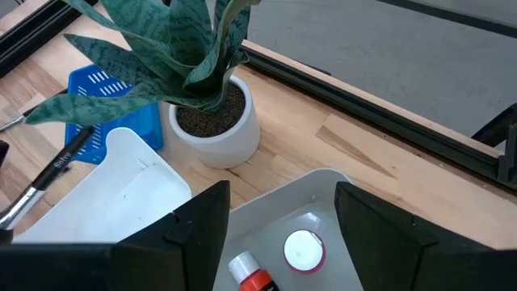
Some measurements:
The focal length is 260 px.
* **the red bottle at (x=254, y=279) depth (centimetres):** 24.3
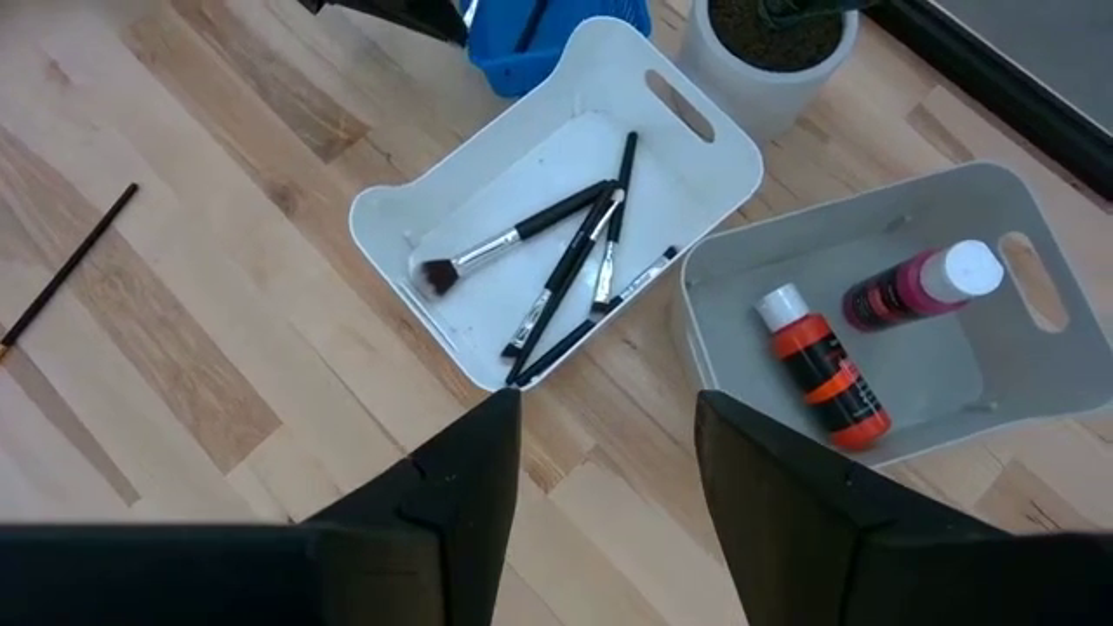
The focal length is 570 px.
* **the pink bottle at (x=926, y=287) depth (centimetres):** 28.2
